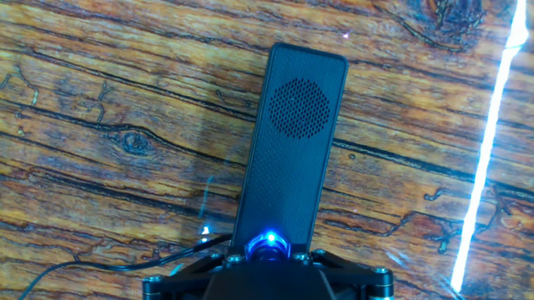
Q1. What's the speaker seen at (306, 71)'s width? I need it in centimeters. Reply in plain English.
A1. The breadth of the speaker seen at (306, 71) is about 5.8 centimeters.

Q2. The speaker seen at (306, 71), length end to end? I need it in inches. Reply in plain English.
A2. The physical length of the speaker seen at (306, 71) comes to roughly 5.4 inches.

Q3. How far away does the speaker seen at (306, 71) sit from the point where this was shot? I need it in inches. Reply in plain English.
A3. The camera sees the speaker seen at (306, 71) at a depth of 10.8 inches.

